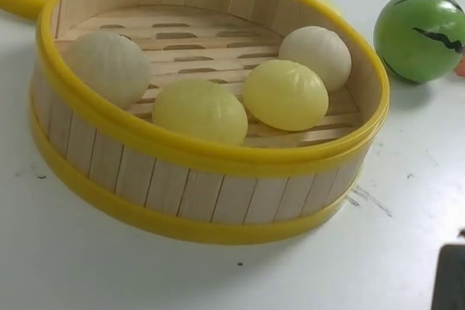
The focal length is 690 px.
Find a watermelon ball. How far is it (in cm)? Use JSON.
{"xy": [422, 25], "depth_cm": 54.2}
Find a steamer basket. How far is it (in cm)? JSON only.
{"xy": [207, 14], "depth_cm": 53.1}
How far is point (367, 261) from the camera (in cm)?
40.8
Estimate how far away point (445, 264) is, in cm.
11.0
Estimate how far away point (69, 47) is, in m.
0.41
